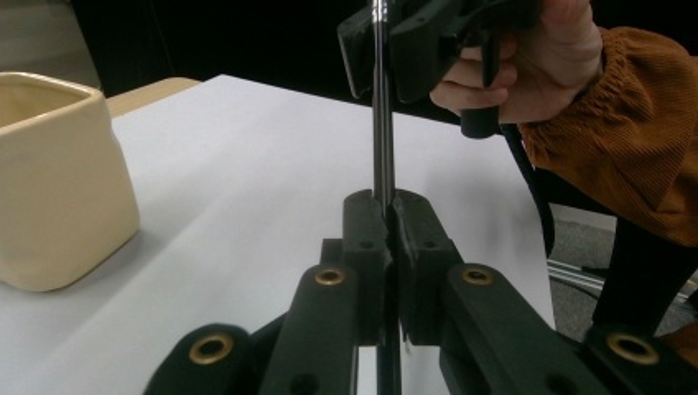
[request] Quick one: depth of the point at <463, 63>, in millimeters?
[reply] Approx. 221 millimeters.
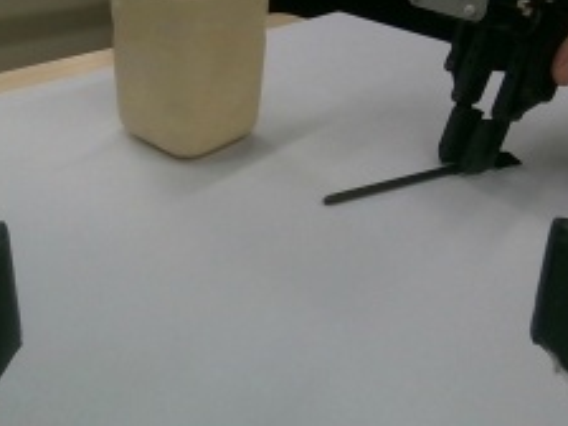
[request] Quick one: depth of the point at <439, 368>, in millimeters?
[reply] Approx. 244 millimeters.
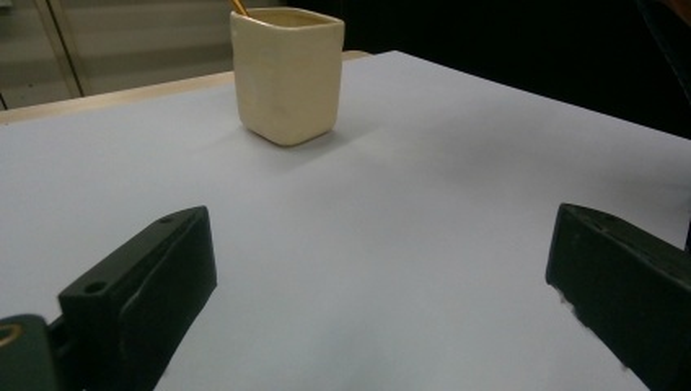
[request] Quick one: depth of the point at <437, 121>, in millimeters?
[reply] Approx. 437 millimeters.
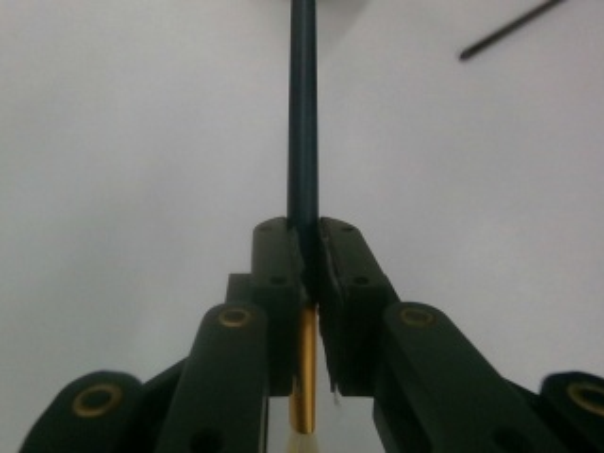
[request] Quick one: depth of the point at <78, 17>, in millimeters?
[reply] Approx. 189 millimeters.
